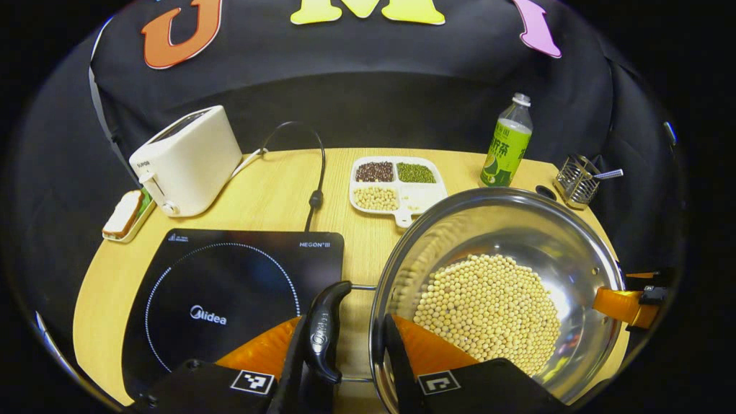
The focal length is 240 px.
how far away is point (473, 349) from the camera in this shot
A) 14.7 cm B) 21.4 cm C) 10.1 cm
A
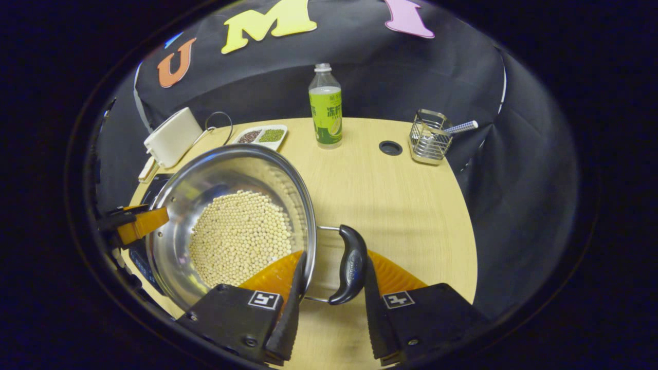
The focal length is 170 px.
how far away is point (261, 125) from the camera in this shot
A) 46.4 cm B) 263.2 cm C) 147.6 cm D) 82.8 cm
A
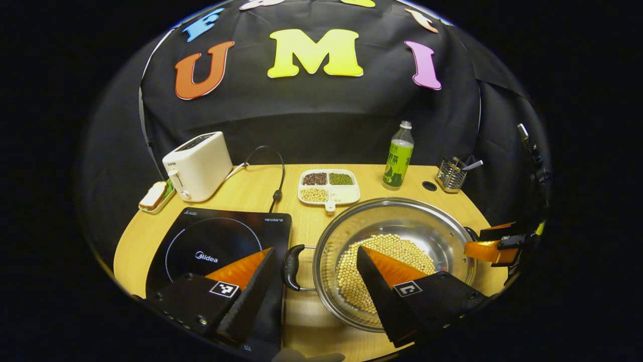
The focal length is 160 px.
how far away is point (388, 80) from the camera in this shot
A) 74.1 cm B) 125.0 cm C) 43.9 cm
C
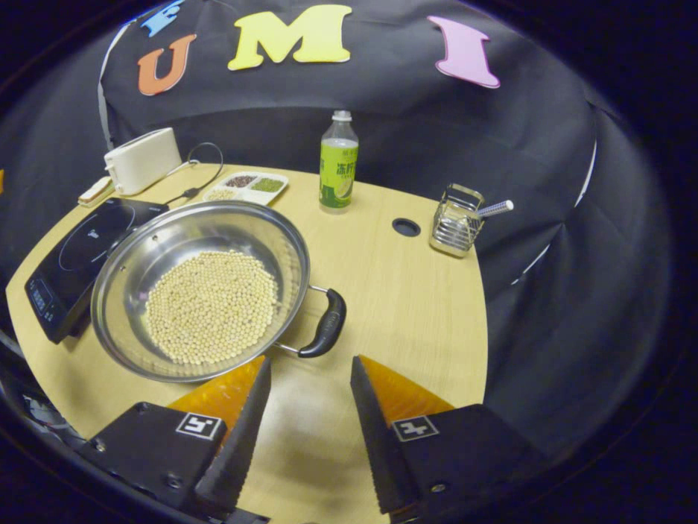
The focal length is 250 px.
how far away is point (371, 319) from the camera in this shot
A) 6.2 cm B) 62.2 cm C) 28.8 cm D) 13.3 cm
C
